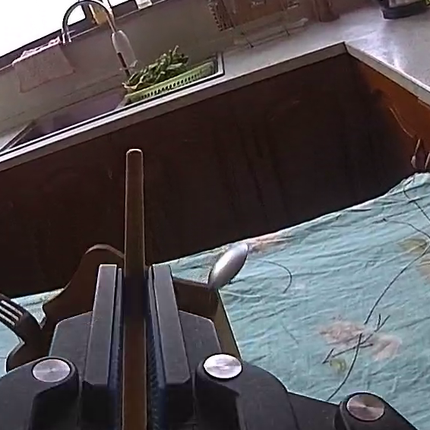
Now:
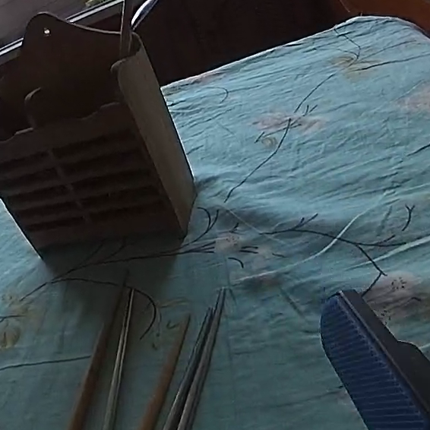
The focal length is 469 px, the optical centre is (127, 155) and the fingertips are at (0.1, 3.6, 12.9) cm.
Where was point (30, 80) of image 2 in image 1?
[78, 302]
